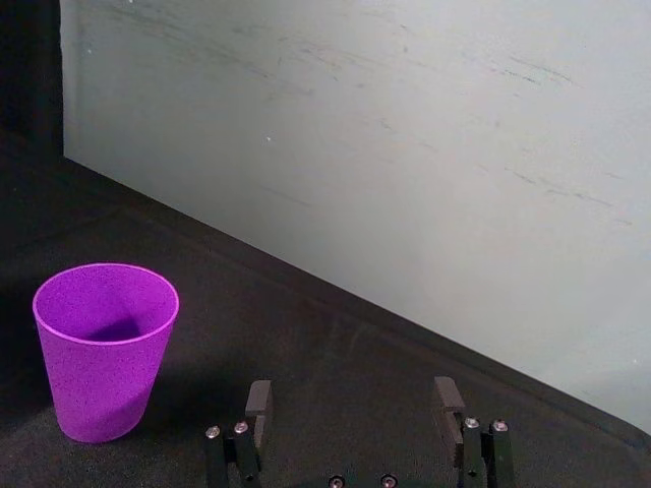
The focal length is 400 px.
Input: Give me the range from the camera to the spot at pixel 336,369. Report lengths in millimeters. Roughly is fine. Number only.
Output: 333
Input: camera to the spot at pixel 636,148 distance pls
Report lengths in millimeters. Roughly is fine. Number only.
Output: 549
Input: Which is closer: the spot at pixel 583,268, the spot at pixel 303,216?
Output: spot at pixel 583,268
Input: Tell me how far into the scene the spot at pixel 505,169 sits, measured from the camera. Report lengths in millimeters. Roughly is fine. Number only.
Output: 611
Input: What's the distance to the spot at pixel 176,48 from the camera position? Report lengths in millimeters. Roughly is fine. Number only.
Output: 712
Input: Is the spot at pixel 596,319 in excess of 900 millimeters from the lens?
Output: No.
